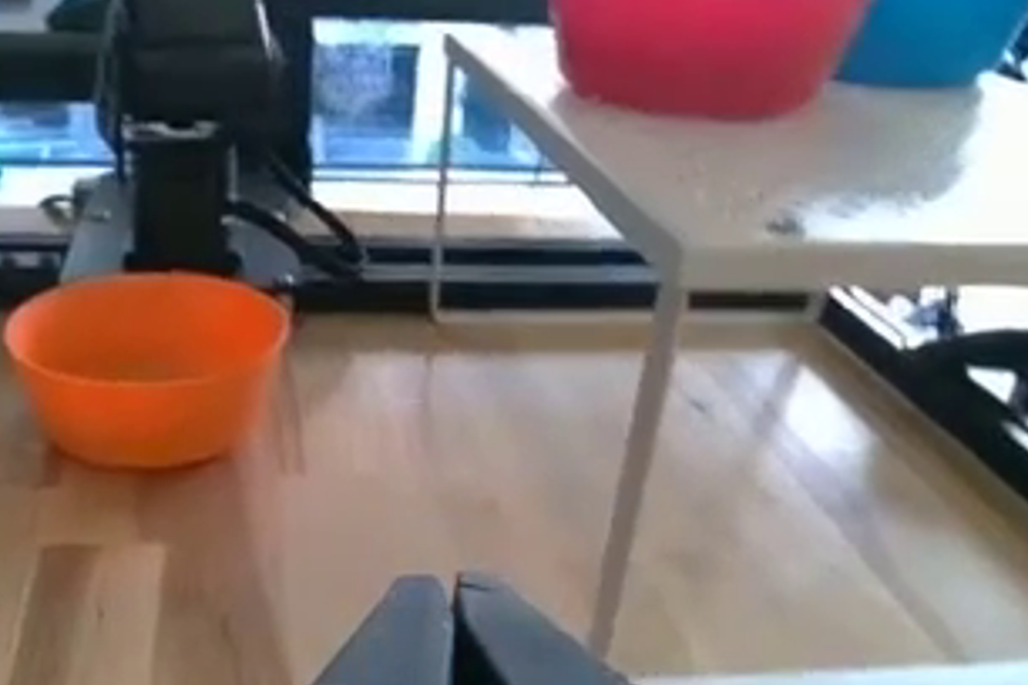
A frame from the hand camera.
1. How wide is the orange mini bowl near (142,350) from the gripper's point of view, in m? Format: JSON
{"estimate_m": 0.101}
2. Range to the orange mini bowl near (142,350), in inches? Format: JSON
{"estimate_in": 20.1}
